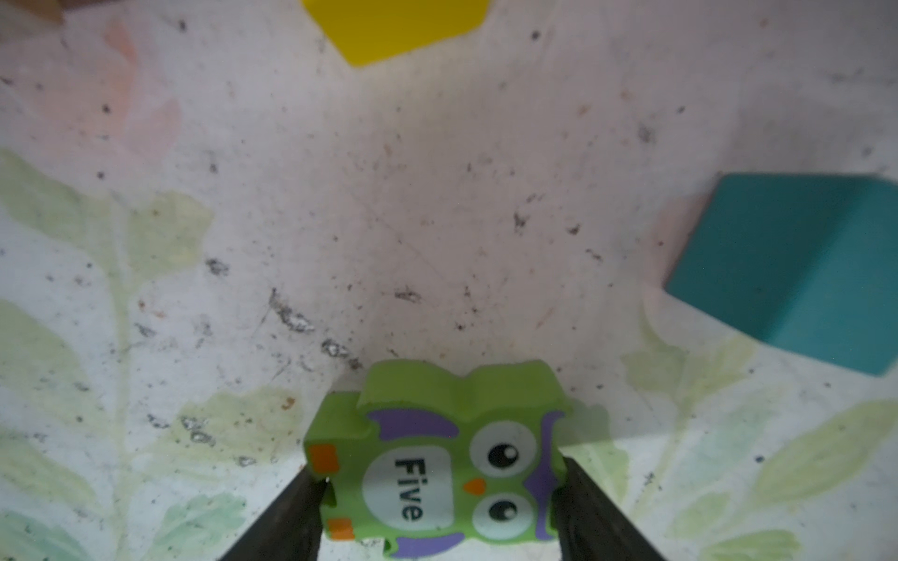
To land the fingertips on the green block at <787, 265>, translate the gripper 7 cm right, 7 cm up and 0 cm back.
